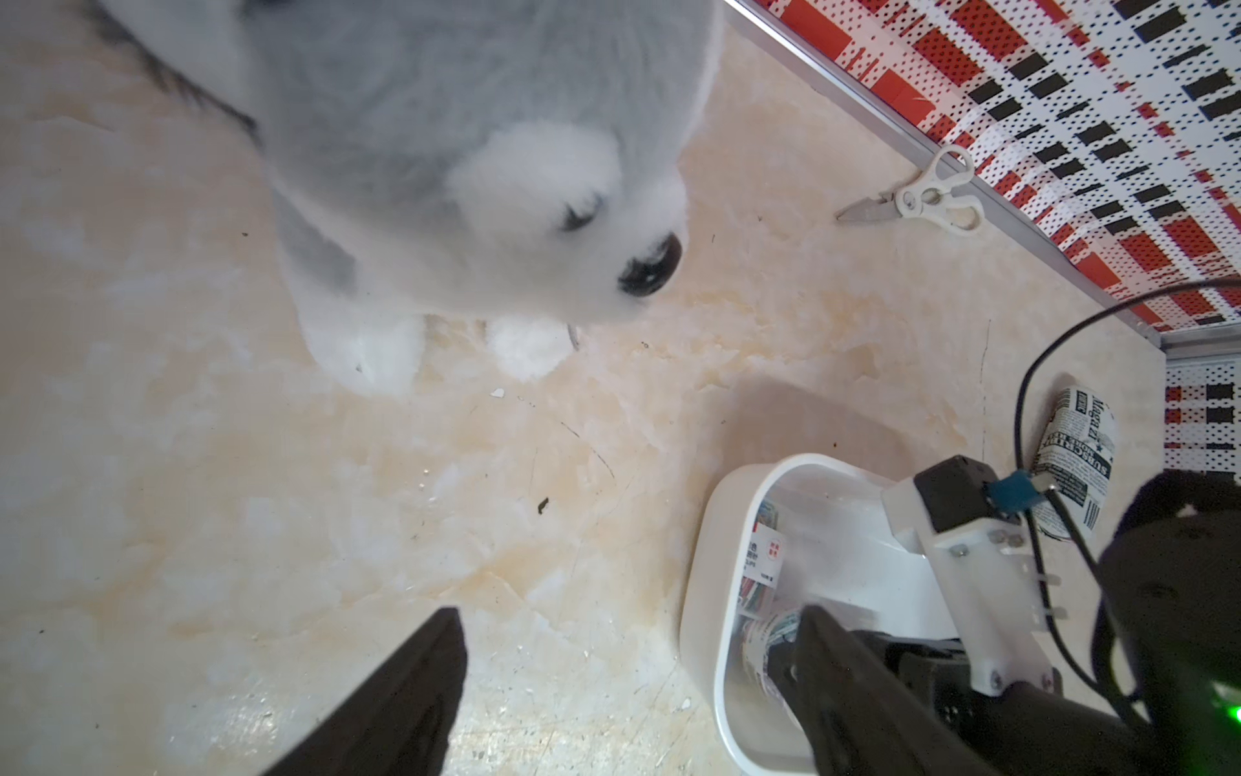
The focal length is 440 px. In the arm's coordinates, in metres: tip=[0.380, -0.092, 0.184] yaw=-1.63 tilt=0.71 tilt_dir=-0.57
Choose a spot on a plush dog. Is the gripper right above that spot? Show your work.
Plush dog: at (469, 134)
Where the gripper would land: (513, 515)
Error right in the image ≈ -0.037 m
Error up in the image ≈ 0.082 m
Image right, in the arm's axes = (cos(yaw), sin(yaw)) = (cos(-1.63), sin(-1.63)) = (-0.059, -0.998)
Image up, in the arm's axes = (-sin(yaw), cos(yaw)) = (0.998, -0.059)
Move = error right * image right + error up * image up = -0.037 * (-0.059, -0.998) + 0.082 * (0.998, -0.059) = (0.084, 0.032) m
Goal = tip + move = (0.380, -0.092) + (0.084, 0.032) = (0.464, -0.060) m
Length of the move = sqrt(0.084^2 + 0.032^2) = 0.090 m
Lined up (within 0.02 m)? 0.090 >= 0.02, so no
